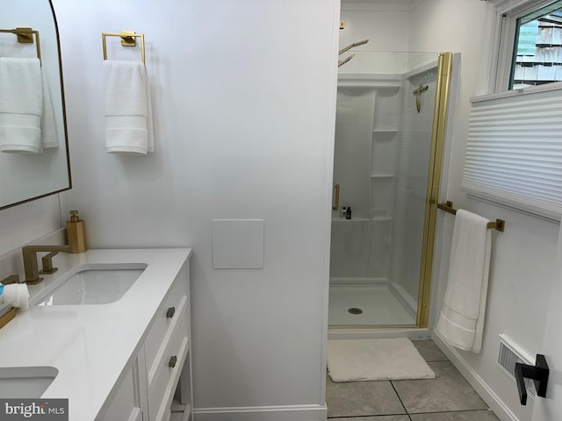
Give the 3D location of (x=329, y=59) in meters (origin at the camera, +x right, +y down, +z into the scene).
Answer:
(0.22, -0.67, 1.64)

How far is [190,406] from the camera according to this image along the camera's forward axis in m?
1.81

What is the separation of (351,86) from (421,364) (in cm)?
218

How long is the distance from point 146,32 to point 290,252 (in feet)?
3.82

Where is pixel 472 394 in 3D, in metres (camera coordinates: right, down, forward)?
(1.13, 1.09, 2.18)

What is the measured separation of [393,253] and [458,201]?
101cm

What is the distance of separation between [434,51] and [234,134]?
1.94 m

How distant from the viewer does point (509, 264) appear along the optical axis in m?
1.90

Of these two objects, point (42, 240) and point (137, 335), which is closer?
point (137, 335)

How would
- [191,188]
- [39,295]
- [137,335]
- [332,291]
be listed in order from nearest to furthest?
[137,335] < [39,295] < [191,188] < [332,291]

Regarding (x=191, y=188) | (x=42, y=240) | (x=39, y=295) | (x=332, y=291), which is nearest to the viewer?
(x=39, y=295)

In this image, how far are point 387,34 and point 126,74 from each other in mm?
2571

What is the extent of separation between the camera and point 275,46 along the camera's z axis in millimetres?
1627

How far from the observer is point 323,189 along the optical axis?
174 cm

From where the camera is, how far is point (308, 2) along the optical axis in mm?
1593

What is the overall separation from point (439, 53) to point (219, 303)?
2239 mm

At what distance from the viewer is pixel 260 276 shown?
1.81 metres

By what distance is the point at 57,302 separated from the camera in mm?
1308

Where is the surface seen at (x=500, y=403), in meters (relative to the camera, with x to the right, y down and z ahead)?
(1.18, 1.03, 1.98)

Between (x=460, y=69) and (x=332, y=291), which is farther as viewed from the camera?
(x=332, y=291)

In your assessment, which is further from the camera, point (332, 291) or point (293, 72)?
point (332, 291)

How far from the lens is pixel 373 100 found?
3.12 metres

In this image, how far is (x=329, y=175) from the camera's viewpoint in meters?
1.72
